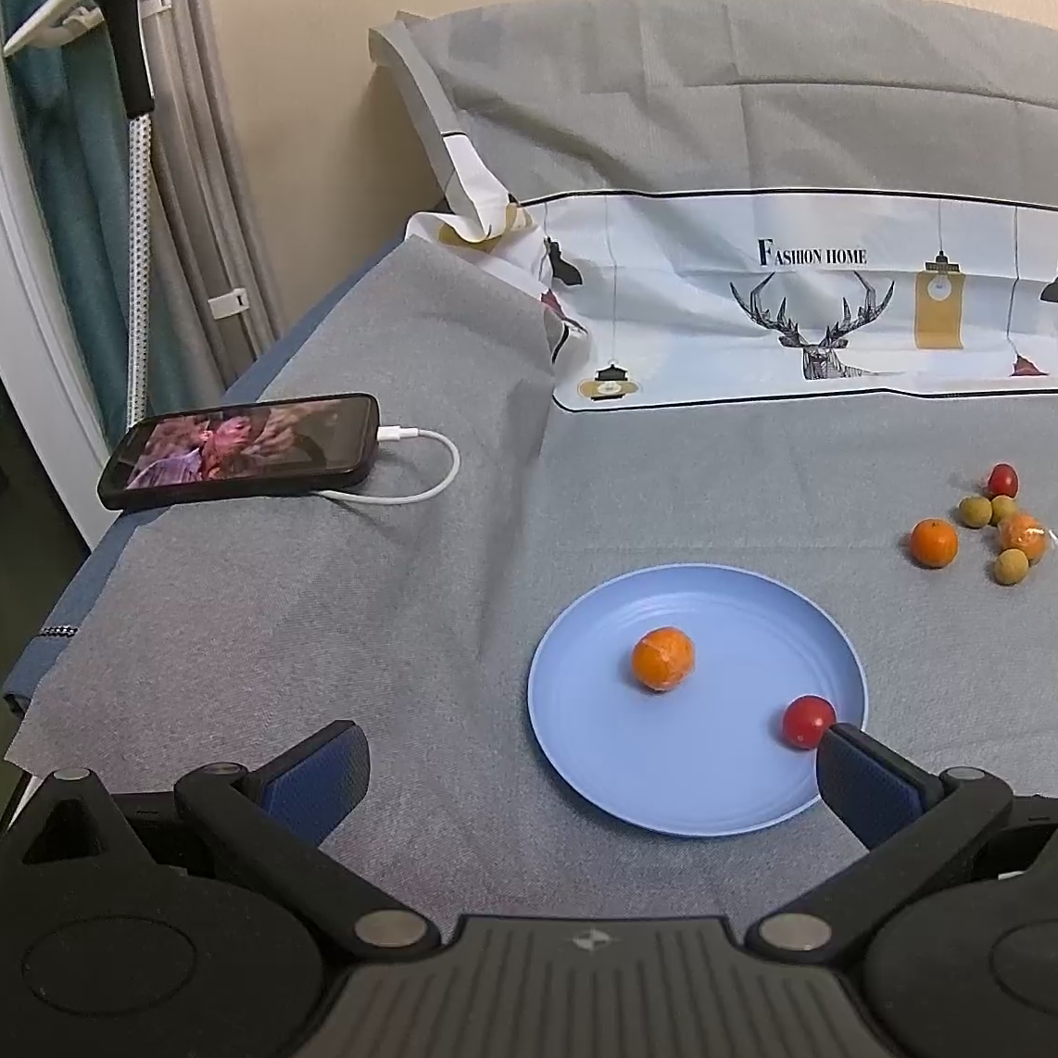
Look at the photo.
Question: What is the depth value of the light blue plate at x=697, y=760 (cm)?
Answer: About 37.6 cm

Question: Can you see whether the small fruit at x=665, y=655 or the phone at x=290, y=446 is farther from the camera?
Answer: The small fruit

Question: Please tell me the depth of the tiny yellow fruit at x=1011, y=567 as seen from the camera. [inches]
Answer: About 18.0 in

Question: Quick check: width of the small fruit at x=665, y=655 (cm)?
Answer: About 3.8 cm

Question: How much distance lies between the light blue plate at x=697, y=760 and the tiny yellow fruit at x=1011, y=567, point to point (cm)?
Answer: About 29.0 cm

